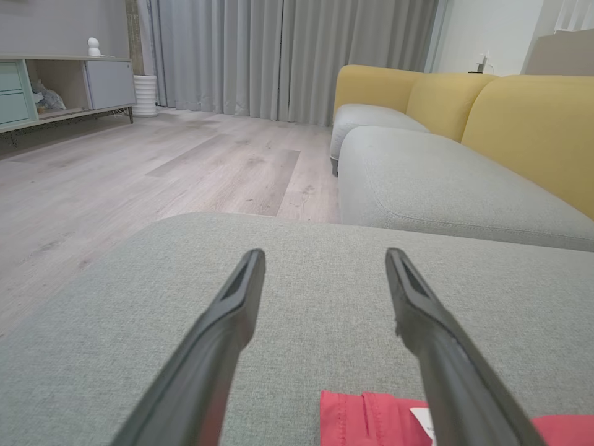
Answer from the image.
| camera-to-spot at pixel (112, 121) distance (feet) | 8.9 |
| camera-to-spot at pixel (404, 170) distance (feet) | 2.6 |
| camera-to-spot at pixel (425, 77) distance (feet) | 7.5 |
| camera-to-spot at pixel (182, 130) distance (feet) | 8.7 |
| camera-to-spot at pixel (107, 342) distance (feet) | 0.8 |
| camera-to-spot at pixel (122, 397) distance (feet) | 0.6 |
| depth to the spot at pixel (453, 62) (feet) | 8.1 |
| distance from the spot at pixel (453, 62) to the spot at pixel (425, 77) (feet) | 1.5 |
